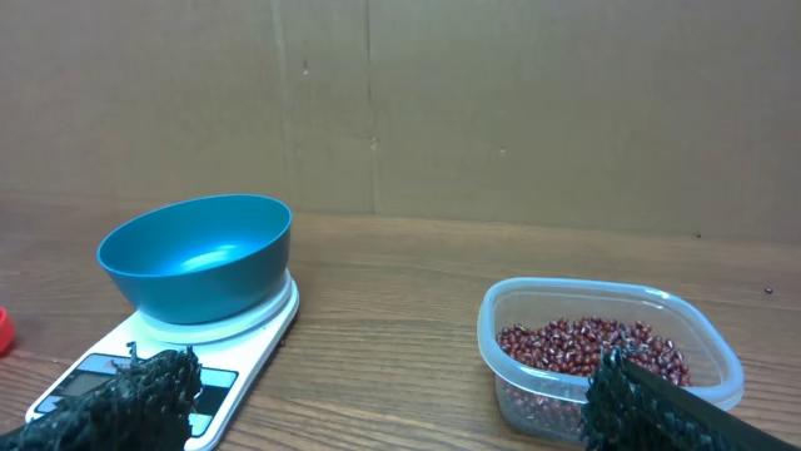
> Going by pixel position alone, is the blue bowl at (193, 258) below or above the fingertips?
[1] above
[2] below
[1] above
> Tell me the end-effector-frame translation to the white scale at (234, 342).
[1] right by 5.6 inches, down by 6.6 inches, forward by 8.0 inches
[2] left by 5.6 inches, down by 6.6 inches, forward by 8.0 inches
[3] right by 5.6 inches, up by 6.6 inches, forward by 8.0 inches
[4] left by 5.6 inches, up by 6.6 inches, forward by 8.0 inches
[2] left by 5.6 inches, down by 6.6 inches, forward by 8.0 inches
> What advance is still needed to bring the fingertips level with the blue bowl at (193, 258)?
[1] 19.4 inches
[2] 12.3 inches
[2] 12.3 inches
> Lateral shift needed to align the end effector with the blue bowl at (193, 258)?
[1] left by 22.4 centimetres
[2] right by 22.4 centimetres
[1] left by 22.4 centimetres
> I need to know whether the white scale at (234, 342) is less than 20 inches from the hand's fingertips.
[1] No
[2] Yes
[2] Yes
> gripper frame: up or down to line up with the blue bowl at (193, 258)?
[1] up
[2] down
[2] down
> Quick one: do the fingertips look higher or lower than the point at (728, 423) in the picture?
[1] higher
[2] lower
[1] higher
